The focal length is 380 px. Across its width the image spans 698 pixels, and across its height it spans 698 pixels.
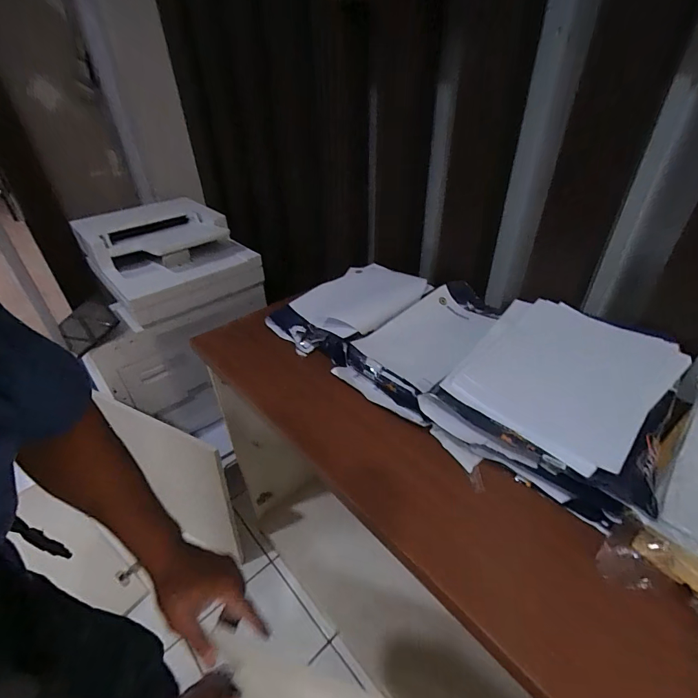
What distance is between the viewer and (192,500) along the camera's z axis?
1.020 metres

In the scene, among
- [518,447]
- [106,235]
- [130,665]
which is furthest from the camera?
[106,235]

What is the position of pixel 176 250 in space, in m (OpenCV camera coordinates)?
(-0.607, -0.346, 1.326)

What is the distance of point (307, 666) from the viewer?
1046 mm

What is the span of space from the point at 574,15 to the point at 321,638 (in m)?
1.516

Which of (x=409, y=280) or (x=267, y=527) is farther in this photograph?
(x=267, y=527)

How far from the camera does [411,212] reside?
137.4cm

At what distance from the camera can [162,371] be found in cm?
130.9

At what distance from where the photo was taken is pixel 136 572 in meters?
1.265

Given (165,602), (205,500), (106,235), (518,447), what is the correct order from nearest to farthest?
(165,602) < (518,447) < (205,500) < (106,235)

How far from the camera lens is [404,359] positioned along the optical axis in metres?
0.697

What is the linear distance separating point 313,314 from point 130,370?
783mm

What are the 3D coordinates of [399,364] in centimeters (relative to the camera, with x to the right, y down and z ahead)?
(9.2, 2.8, 68.8)

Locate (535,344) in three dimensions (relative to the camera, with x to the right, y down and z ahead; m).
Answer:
(0.323, -0.007, 0.653)

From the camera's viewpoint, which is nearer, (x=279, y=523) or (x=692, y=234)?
(x=692, y=234)

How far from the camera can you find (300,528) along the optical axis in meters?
1.301

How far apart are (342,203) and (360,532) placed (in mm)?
1029

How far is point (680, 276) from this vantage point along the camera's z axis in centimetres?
65.8

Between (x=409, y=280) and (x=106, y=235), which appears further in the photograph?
(x=106, y=235)

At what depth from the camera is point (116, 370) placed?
47.77 inches

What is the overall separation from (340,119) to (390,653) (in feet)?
4.251

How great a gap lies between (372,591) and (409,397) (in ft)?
2.620

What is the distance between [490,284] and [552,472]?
652 millimetres
